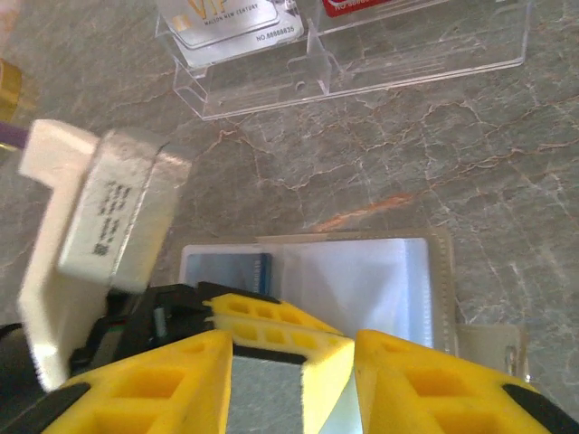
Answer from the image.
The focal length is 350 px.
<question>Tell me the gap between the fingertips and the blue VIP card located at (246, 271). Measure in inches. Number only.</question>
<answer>4.2</answer>
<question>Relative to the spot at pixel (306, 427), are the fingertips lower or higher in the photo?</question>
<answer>higher</answer>
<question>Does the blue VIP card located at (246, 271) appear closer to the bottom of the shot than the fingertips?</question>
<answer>no</answer>
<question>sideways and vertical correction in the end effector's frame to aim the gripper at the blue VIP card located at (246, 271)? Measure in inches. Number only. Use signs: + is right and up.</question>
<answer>-1.0, -1.7</answer>
